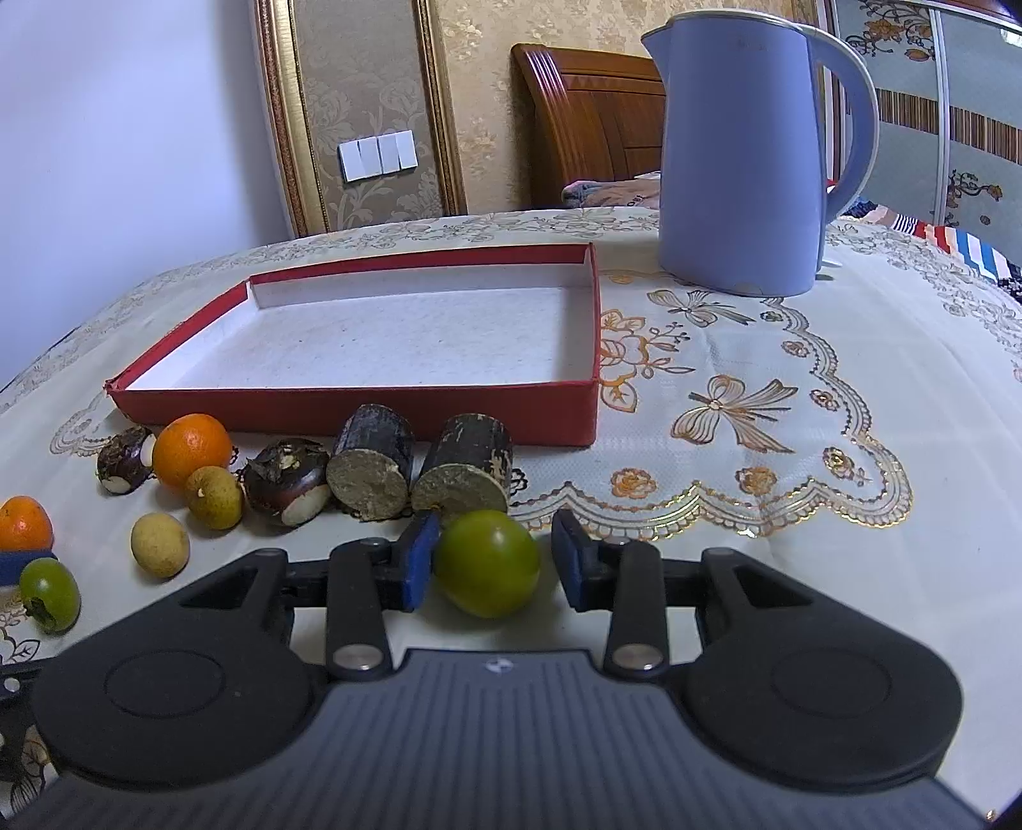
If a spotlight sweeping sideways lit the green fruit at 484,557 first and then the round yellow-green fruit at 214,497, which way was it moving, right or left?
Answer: left
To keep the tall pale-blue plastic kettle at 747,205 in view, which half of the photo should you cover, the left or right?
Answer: left
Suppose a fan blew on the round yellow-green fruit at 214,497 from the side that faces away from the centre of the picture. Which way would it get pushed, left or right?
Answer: right
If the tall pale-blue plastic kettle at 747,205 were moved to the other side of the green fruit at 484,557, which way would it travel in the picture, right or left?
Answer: left
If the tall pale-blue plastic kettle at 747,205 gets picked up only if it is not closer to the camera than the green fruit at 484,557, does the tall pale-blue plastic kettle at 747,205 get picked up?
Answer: yes
